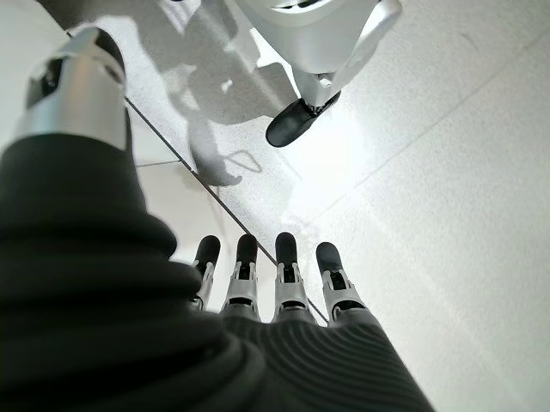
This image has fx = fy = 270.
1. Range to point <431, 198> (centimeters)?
Approximately 61.3 centimeters
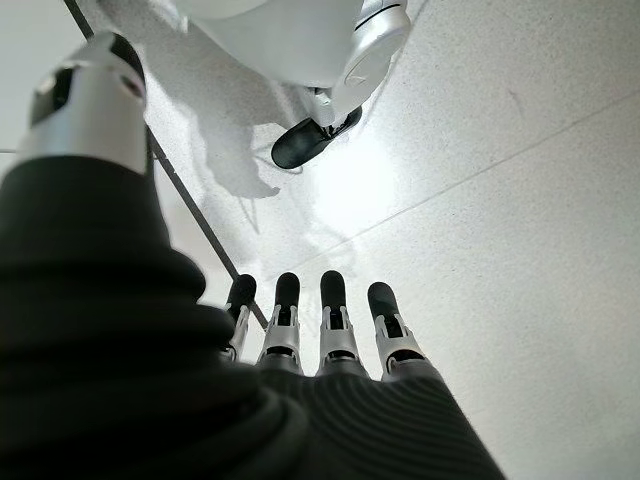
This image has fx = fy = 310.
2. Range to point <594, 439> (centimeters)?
Approximately 67.6 centimeters
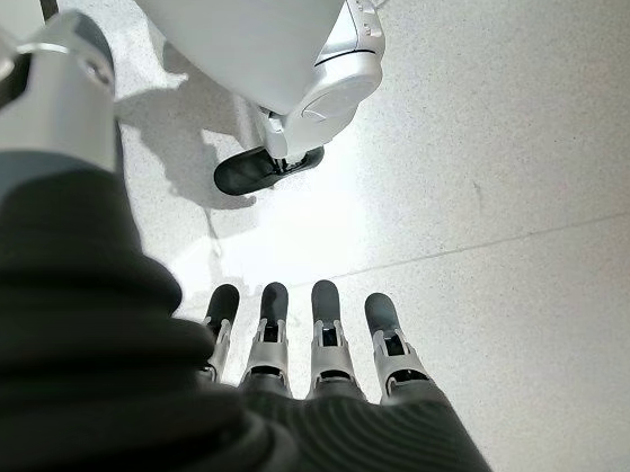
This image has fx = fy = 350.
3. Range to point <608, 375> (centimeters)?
Approximately 73.4 centimeters
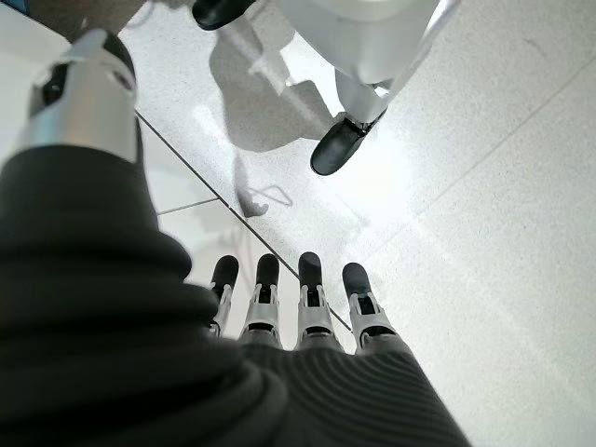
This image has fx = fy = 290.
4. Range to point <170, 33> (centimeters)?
Approximately 61.1 centimeters
